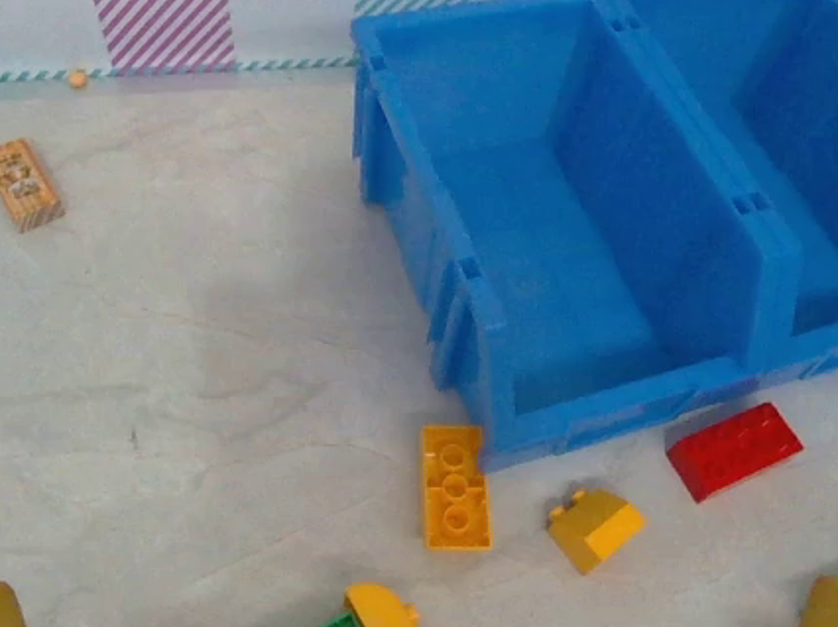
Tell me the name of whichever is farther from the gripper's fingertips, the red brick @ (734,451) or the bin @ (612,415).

The red brick.

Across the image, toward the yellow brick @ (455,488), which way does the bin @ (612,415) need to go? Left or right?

Left.

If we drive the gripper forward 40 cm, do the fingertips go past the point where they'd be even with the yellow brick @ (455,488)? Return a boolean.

True

